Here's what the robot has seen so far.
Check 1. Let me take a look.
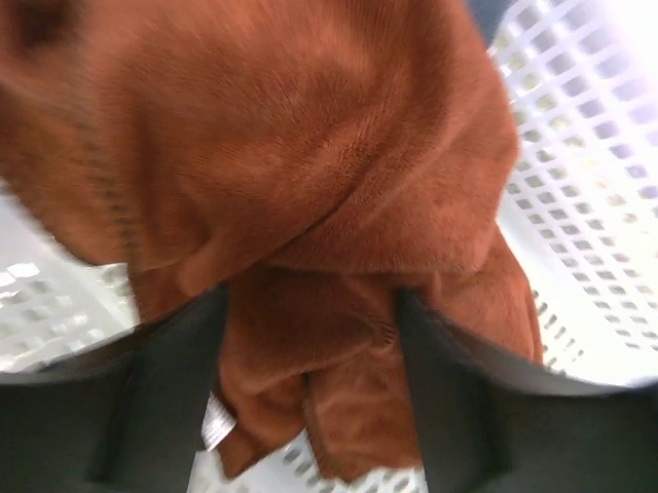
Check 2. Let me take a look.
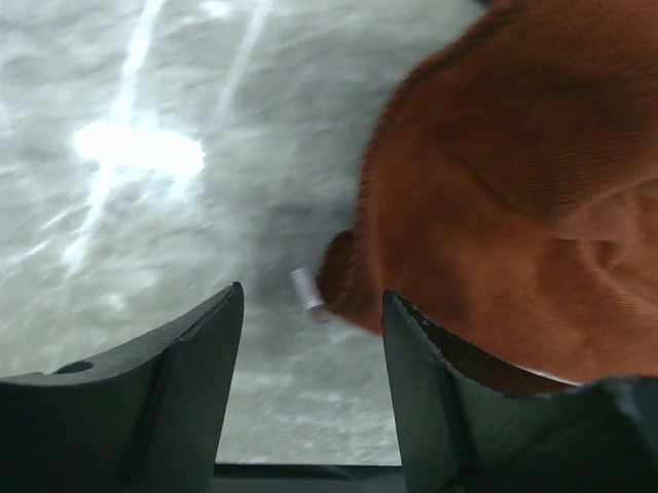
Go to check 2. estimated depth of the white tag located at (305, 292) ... 17.1cm
